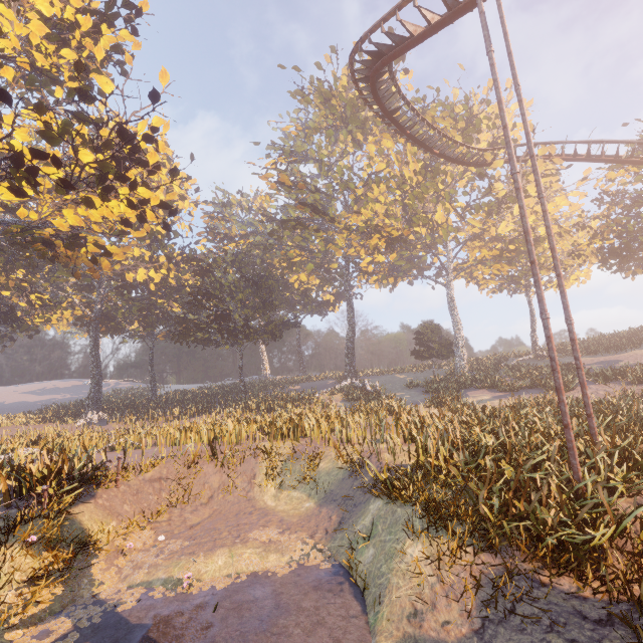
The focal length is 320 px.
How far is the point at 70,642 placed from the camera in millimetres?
5781

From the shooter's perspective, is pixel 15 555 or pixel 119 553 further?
pixel 119 553

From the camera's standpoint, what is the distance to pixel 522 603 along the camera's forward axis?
5191mm

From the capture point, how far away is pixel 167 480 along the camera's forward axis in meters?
11.3

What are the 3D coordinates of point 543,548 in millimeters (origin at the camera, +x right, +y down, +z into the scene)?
(4307, 4404, 6250)

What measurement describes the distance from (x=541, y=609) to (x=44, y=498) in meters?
11.1

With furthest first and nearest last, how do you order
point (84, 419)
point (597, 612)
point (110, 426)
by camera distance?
point (84, 419), point (110, 426), point (597, 612)

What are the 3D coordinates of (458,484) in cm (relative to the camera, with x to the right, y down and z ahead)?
(361, 429, 845)

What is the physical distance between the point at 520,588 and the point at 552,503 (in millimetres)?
2247

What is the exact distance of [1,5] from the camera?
11102mm

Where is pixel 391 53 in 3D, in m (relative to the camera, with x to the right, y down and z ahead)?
(3.17, -12.15, 14.59)

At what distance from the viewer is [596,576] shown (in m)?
5.51

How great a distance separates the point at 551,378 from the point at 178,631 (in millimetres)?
27427

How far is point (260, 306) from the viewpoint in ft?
122

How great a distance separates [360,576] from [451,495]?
2.85 metres

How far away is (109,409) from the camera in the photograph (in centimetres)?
3881

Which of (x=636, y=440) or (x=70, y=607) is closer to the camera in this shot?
(x=70, y=607)

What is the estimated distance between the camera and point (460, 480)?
8.38 metres

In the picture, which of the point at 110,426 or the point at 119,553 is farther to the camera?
the point at 110,426

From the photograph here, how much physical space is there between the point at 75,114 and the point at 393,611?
2368cm

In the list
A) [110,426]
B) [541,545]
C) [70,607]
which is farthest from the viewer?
[110,426]

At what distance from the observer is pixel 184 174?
38.4 meters

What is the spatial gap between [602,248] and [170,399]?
172ft
